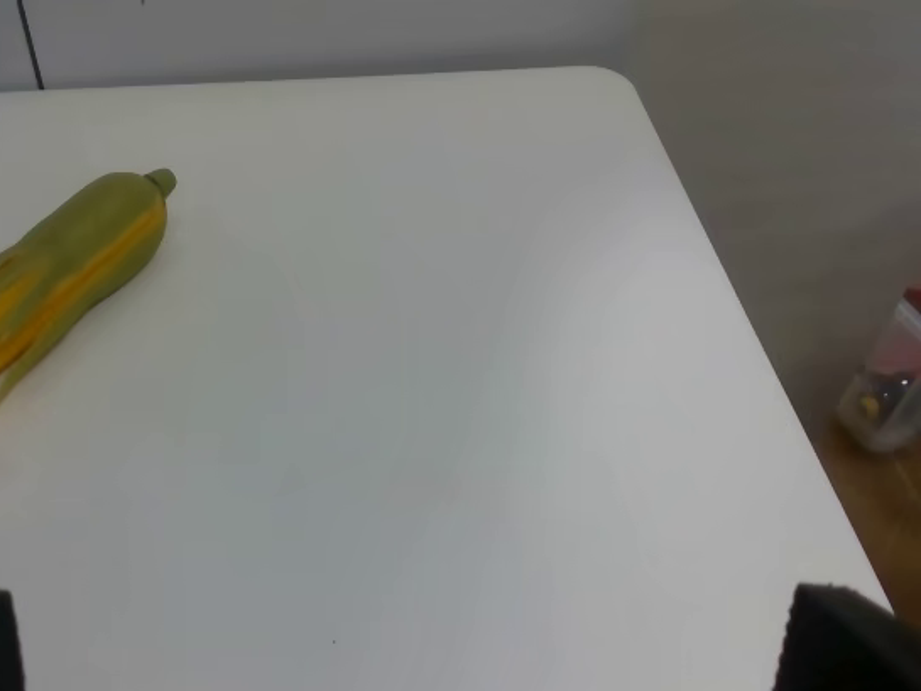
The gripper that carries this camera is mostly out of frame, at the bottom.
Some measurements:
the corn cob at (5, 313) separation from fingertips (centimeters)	40.9
